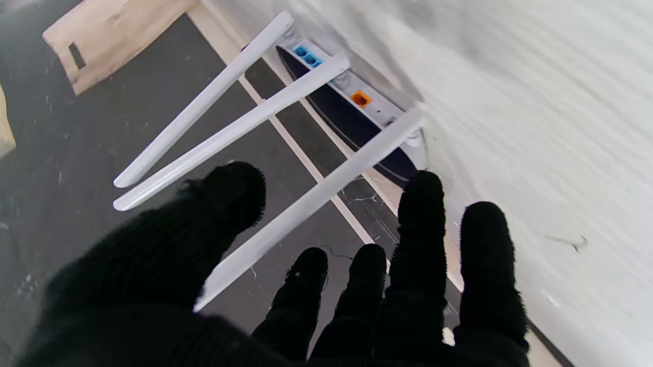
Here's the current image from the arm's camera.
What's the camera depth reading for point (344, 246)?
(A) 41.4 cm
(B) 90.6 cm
(A)
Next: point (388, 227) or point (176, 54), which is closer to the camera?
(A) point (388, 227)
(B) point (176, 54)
(A)
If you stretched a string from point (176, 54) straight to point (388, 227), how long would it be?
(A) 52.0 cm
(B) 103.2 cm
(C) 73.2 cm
(A)
